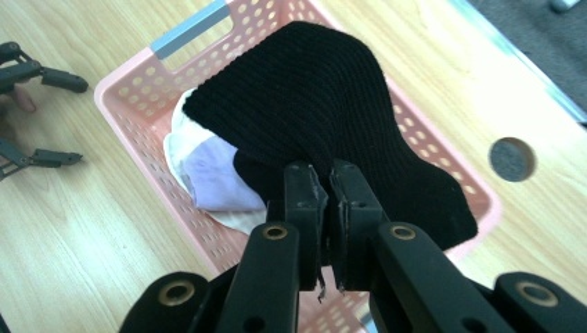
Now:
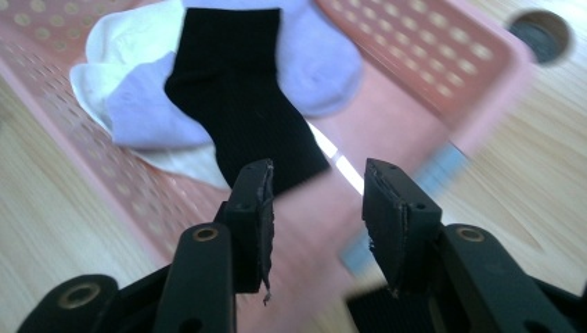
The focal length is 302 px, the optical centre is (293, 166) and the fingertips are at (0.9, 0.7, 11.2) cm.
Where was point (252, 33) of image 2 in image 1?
[294, 136]
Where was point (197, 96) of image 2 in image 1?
[256, 174]
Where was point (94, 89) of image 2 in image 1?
[176, 153]
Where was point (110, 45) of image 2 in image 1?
[189, 117]
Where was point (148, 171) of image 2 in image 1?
[213, 225]
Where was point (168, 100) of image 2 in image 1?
[234, 172]
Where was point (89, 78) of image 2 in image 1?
[172, 144]
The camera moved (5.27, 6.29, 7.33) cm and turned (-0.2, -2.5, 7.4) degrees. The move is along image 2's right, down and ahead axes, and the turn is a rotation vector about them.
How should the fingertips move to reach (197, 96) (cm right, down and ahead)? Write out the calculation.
Match in image 1: (256, 174)
Lens distortion: small
With the camera's turn undone = (256, 174) rotated by (0.2, 2.5, -7.4) degrees = (271, 177)
Disparity in y = 177 − 96 = 81 px
Pixels from centre = 177 − 166 = 11 px
Depth = (focal length × move down − pixels from centre × move ahead) ÷ disparity = (302 × 6.29 − 11 × 7.33) ÷ 81 = (1899.58 − 80.63) ÷ 81 = 1818.95 ÷ 81 = 22.5 cm
Right of the camera = (x − centre x) × depth ÷ focal length = (197 − 293) × 22.5 ÷ 302 = -7.2 cm
Down from the camera = (y − centre y) × depth ÷ focal length = (96 − 166) × 22.5 ÷ 302 = -5.2 cm
From the fingertips = (right, down, depth) − fingertips = (-7.2, -5.2, 22.5) − (0.9, 0.7, 11.2) = (-8.1, -5.9, 11.3) cm
Between the fingers? no
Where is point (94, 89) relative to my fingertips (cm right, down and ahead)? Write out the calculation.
Match in image 1: (176, 153)
Lens distortion: small
With the camera's turn undone = (176, 153) rotated by (0.2, 2.5, -7.4) degrees = (190, 166)
Disparity in x = 190 − 94 = 96 px
Pixels from centre = 190 − 293 = -103 px
Depth = (focal length × move right − pixels from centre × move ahead) ÷ disparity = (302 × 5.27 − (-103) × 7.33) ÷ 96 = (1591.54 − (-754.99)) ÷ 96 = 2346.53 ÷ 96 = 24.4 cm
Right of the camera = (x − centre x) × depth ÷ focal length = (94 − 293) × 24.4 ÷ 302 = -16.1 cm
Down from the camera = (y − centre y) × depth ÷ focal length = (89 − 166) × 24.4 ÷ 302 = -6.2 cm
From the fingertips = (right, down, depth) − fingertips = (-16.1, -6.2, 24.4) − (0.9, 0.7, 11.2) = (-17.0, -6.9, 13.2) cm
Between the fingers? no
